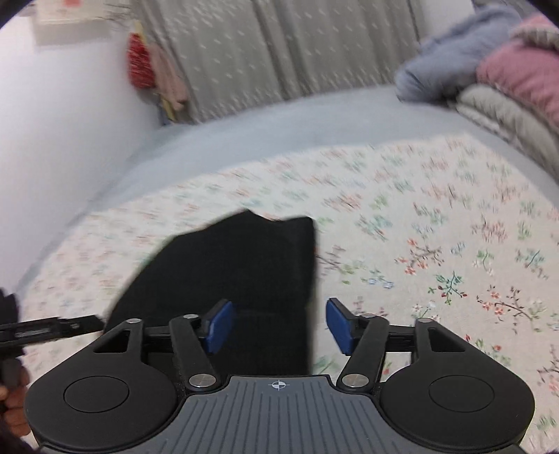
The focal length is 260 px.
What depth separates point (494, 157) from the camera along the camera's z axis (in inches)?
15.64

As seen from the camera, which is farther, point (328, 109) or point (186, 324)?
point (328, 109)

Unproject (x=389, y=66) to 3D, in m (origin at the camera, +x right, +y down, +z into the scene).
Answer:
(0.914, -1.492, 1.693)

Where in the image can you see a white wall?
[52, 122]

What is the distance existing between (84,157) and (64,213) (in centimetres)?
45.6

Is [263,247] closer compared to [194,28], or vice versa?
[263,247]

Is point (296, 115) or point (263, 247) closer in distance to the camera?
point (263, 247)

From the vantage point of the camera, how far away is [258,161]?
2.102 feet

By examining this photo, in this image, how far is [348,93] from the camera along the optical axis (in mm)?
1114

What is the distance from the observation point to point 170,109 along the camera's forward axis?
2136mm

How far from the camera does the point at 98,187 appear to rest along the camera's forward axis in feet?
5.123

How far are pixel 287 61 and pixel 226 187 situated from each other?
184.1cm

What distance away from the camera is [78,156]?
1.368 m

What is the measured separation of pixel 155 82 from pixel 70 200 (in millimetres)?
1405

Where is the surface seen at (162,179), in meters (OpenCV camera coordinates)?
(-0.392, -0.214, 0.793)

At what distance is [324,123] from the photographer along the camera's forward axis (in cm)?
78.5

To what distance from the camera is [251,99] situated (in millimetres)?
2077

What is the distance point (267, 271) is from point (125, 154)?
6.981 feet
